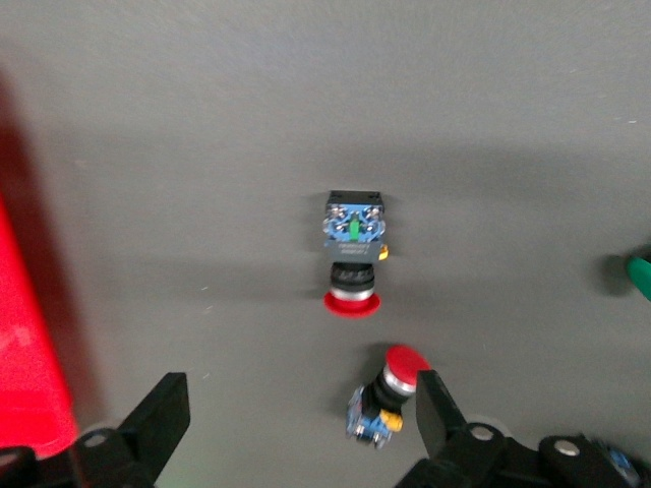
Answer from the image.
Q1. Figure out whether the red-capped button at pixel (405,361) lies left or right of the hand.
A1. Right, I think.

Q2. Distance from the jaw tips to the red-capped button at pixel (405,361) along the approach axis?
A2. Approx. 12.7 centimeters.

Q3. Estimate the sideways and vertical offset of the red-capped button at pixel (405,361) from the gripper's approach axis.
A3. It's 6.7 centimeters right and 3.3 centimeters down.

